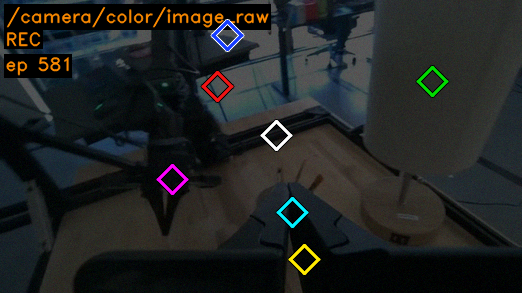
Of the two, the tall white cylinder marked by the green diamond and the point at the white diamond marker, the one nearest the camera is the tall white cylinder marked by the green diamond.
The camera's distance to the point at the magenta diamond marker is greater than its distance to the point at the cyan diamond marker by 12.4 inches.
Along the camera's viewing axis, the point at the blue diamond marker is 49.3 inches out.
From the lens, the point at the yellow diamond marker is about 3.0 inches away.
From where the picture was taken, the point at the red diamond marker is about 134.0 inches away.
